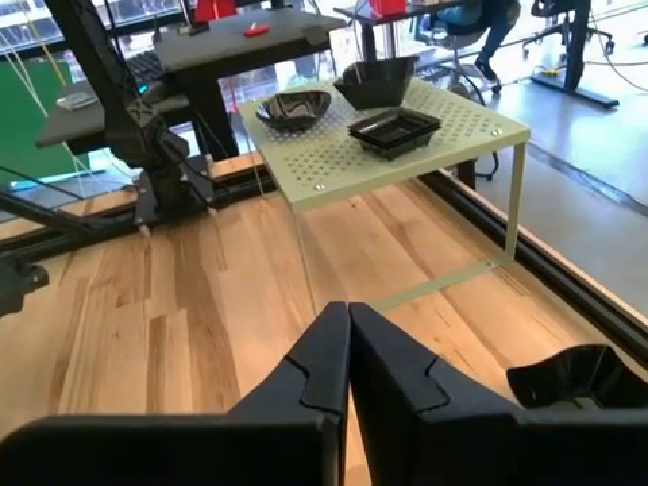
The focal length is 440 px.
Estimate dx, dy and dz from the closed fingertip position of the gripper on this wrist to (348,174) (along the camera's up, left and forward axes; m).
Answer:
(0.078, -0.014, 0.273)

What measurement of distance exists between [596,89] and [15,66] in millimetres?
3738

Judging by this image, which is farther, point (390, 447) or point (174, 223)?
point (174, 223)

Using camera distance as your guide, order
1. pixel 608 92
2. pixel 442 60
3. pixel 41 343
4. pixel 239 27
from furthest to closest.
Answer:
pixel 442 60, pixel 608 92, pixel 239 27, pixel 41 343

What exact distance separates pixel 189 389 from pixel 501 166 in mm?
2157

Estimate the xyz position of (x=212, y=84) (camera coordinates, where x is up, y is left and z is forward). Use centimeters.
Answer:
(37.7, 26.5, 103.3)

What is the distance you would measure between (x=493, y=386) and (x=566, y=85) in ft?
10.848

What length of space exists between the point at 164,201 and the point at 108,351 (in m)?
0.274

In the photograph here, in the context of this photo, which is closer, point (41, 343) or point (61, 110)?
point (41, 343)

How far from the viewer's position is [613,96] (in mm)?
2832

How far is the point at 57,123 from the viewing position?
3.343 ft

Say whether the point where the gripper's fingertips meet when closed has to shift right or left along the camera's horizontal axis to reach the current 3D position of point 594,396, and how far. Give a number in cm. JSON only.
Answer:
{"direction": "right", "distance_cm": 19.7}

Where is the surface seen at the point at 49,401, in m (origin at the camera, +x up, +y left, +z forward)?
(-0.157, 0.272, 0.420)

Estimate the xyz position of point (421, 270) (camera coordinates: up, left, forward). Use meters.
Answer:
(-0.031, -0.109, 0.492)

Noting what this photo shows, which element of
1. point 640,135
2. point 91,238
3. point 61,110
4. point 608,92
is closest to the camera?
point 91,238

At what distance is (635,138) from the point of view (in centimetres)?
239.0

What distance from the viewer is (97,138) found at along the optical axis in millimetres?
985

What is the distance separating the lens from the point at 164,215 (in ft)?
2.155

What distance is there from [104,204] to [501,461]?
81.5 centimetres

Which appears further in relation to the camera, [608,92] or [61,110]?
[608,92]

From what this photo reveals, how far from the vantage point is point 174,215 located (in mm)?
659

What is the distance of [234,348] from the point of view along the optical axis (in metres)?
0.440

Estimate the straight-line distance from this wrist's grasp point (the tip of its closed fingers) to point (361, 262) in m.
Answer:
0.415

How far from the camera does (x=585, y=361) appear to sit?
0.338 metres

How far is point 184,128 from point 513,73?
312.1 cm

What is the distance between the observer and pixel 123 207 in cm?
70.2

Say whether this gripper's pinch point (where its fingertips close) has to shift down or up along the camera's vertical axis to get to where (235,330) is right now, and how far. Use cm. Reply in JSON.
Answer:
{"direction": "down", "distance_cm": 7.3}
